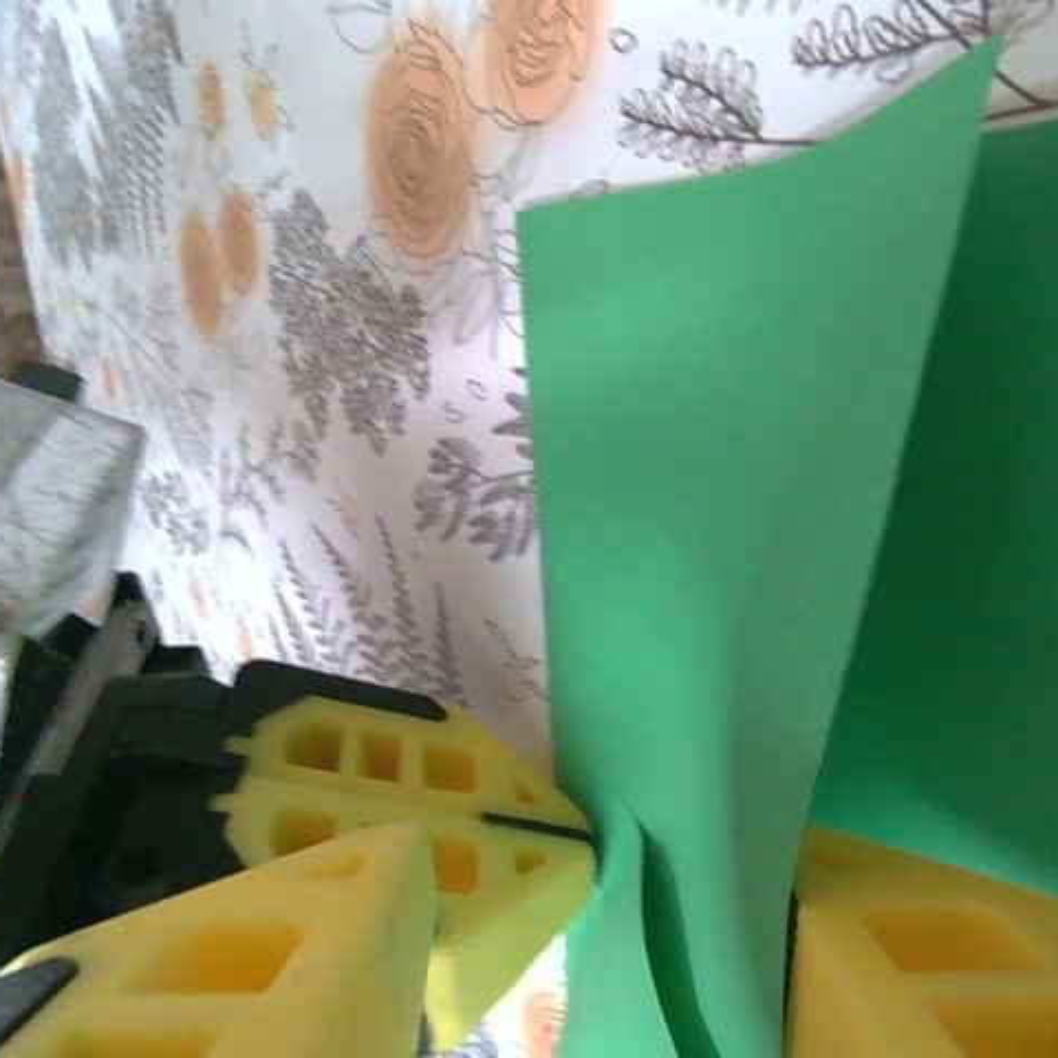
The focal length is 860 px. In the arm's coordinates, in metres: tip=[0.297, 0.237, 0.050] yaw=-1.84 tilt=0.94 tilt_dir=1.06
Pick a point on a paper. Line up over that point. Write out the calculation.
Paper: at (746, 488)
Spot straight below the gripper: (803, 750)
Gap right in the picture ≈ -0.010 m
Gap up in the picture ≈ 0.035 m
Picture right, in the arm's axes = (cos(yaw), sin(yaw)) = (cos(-1.84), sin(-1.84)) = (-0.266, -0.964)
Picture up, in the arm's axes = (-sin(yaw), cos(yaw)) = (0.964, -0.266)
Move = gap right * picture right + gap up * picture up = -0.010 * (-0.266, -0.964) + 0.035 * (0.964, -0.266) = (0.036, 0.000) m
New position = tip + move = (0.297, 0.237) + (0.036, 0.000) = (0.333, 0.237) m
Length of the move = sqrt(0.036^2 + 0.000^2) = 0.036 m
Lined up to begin with (within 0.02 m)? 0.036 >= 0.02, so no
